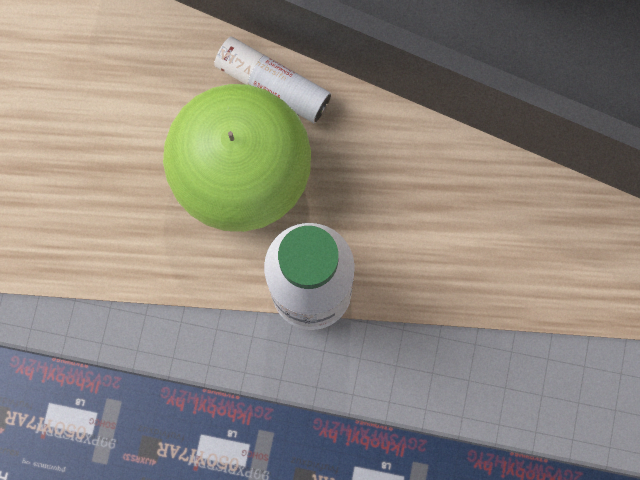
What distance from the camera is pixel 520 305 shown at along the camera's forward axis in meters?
0.677

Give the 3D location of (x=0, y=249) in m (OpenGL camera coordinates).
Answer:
(-0.189, -0.006, -0.686)

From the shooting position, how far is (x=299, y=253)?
572 mm

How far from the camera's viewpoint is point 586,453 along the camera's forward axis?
0.662 meters

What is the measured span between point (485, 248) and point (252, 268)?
0.138 m

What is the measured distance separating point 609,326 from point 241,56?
0.268 m

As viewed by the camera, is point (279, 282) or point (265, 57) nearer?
point (279, 282)

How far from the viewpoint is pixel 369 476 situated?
4.135 feet

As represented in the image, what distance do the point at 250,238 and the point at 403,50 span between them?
0.476 feet

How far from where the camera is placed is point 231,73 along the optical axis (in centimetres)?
69.3

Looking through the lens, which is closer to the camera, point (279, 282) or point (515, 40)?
point (279, 282)

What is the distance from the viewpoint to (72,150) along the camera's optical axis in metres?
0.698

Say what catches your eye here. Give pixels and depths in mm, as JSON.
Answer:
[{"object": "bottle", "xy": [310, 275], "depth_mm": 570}]

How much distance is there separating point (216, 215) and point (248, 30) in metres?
0.139

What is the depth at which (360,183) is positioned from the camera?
2.271 feet

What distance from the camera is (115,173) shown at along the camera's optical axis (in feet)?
2.280

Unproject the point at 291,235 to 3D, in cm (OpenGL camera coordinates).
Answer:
(-1.4, 0.2, -57.4)

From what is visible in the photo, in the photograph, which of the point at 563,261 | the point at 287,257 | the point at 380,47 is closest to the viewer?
the point at 287,257
